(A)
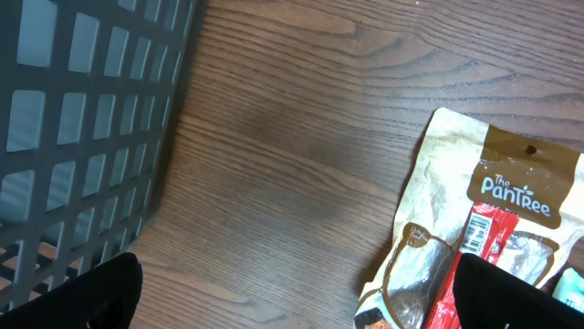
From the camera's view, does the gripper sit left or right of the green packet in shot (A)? Left
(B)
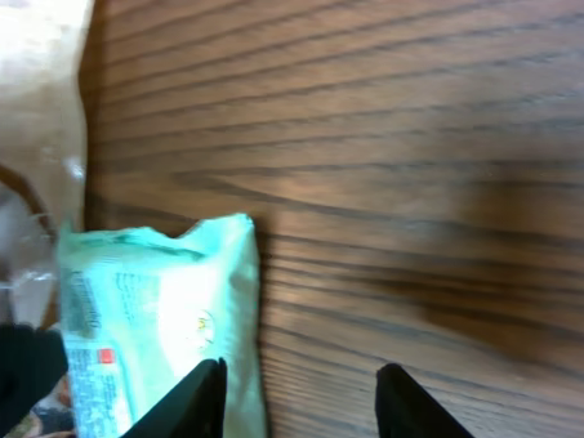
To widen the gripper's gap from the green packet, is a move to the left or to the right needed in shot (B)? Right
